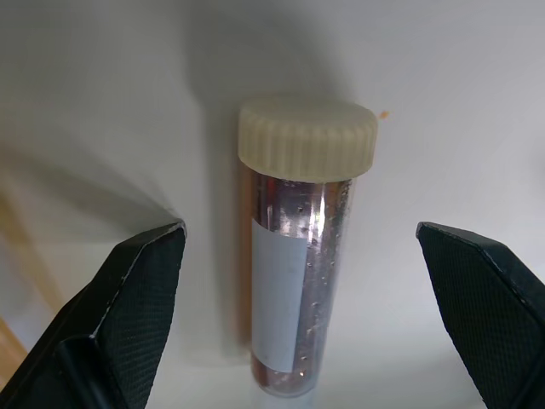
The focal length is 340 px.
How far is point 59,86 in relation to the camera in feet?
0.257

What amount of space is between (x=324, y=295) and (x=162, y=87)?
7.8cm

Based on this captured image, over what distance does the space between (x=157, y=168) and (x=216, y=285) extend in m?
0.051

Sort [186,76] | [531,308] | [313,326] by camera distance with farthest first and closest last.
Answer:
[313,326], [186,76], [531,308]

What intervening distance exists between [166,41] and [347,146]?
0.050m

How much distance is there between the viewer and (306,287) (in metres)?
0.102

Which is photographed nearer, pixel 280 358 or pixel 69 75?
pixel 69 75

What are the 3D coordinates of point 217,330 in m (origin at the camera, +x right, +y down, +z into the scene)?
(-0.023, 0.051, 0.137)

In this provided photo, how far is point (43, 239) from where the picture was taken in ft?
0.317

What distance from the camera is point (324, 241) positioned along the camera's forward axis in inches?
3.74

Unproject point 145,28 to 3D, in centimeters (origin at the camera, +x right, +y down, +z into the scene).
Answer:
(-3.0, -4.1, 7.8)

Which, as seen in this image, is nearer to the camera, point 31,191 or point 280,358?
point 31,191

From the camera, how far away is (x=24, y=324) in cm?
10.6

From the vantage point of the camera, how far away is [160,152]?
0.094 m

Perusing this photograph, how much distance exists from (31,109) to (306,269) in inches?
3.20

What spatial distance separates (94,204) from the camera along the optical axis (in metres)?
0.096

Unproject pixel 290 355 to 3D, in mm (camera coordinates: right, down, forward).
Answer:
(6, 52, 117)

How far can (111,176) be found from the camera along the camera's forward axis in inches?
3.68

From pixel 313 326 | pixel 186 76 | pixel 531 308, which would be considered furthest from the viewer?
pixel 313 326

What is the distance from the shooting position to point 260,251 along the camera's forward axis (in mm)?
101

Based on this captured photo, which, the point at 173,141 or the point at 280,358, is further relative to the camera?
the point at 280,358

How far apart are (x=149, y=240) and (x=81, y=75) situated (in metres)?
0.042
